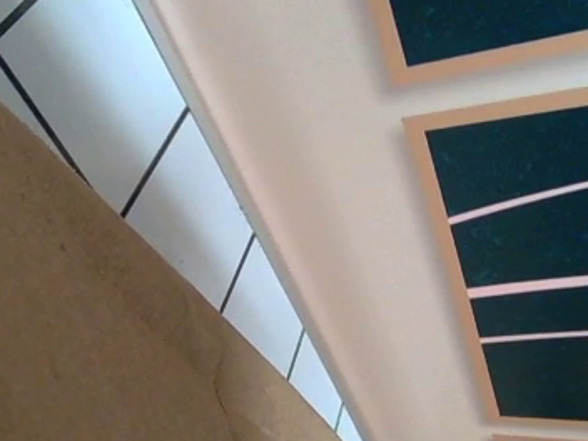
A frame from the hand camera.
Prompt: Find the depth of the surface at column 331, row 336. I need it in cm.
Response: About 55.2 cm

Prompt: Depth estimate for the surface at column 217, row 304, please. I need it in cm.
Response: About 39.0 cm

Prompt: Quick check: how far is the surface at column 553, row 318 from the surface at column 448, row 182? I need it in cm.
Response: About 14.1 cm

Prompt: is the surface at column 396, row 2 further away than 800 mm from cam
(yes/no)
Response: No

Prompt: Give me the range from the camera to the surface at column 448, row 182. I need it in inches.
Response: About 16.8 in

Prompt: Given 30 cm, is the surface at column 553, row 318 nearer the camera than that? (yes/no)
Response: No

